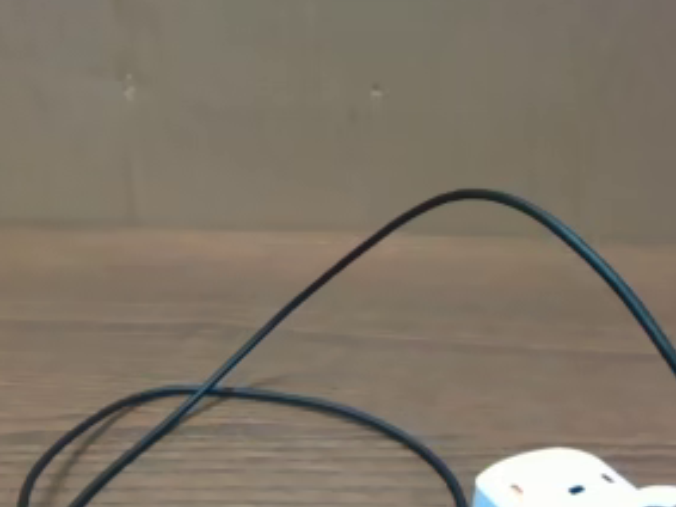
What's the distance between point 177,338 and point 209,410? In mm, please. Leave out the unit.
77

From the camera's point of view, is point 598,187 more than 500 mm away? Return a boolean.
True

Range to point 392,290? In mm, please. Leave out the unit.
553

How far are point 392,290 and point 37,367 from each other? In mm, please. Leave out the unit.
245

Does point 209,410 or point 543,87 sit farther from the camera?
point 543,87

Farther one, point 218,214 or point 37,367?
point 218,214

